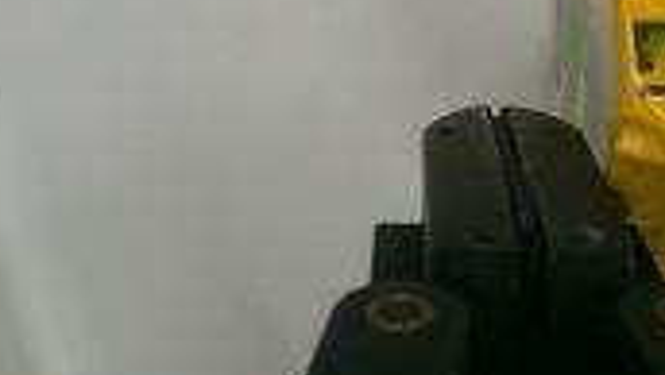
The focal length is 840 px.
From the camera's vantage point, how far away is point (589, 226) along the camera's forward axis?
76mm

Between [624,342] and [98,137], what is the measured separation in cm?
15.8

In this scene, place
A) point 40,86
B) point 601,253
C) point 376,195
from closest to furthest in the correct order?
1. point 601,253
2. point 376,195
3. point 40,86

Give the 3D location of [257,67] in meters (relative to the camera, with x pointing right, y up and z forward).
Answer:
(-0.017, 0.028, 0.199)

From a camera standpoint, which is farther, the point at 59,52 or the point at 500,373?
the point at 59,52

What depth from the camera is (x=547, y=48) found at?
0.18 metres

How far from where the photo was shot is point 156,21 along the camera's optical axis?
20.9 centimetres

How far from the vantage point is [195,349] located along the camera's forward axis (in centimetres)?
18.6

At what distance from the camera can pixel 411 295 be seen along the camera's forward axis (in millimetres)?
76

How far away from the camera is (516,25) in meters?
0.18

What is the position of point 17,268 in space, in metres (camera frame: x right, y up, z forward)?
(-0.070, -0.018, 0.201)

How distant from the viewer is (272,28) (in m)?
0.20

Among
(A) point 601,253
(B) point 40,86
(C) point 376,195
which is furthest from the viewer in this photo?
(B) point 40,86

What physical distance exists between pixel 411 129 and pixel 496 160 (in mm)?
92

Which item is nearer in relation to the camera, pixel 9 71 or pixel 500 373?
pixel 500 373

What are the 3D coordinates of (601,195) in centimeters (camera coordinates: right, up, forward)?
(2.7, -0.1, 8.1)

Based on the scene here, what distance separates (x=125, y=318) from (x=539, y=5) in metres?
0.12

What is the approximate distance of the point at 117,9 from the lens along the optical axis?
21.3cm

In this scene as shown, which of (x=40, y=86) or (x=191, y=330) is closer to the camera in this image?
(x=191, y=330)

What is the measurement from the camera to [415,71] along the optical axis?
18.7cm

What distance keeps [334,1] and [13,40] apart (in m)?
0.08

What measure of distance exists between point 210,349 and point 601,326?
122 millimetres

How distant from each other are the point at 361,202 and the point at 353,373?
117mm
